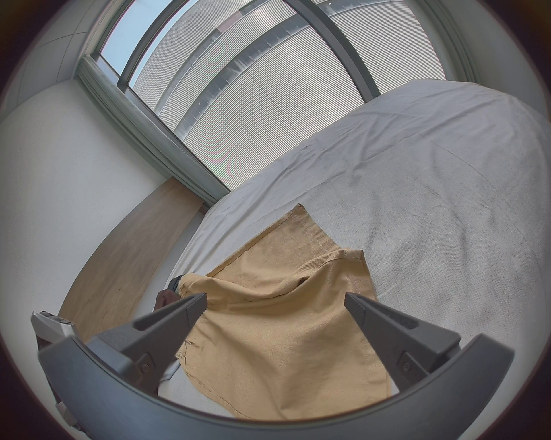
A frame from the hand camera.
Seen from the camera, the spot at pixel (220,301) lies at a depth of 0.270 m.
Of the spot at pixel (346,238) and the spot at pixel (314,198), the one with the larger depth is the spot at pixel (314,198).
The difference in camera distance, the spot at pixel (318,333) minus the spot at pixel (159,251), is -0.708 m.
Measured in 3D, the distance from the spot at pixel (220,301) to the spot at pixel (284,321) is 0.160 m.
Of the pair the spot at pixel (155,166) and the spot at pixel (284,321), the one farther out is the spot at pixel (155,166).
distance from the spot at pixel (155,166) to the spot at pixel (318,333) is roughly 1.608 m
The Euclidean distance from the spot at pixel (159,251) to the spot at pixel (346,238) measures 1.110 m.
